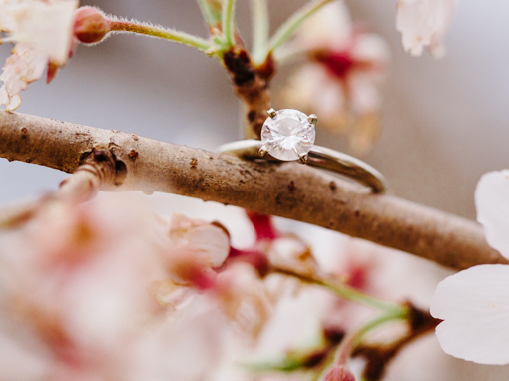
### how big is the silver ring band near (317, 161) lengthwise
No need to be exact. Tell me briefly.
Around 19mm long.

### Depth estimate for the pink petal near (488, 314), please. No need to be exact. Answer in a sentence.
It's 83mm away.

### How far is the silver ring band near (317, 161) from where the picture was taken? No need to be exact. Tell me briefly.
89mm.

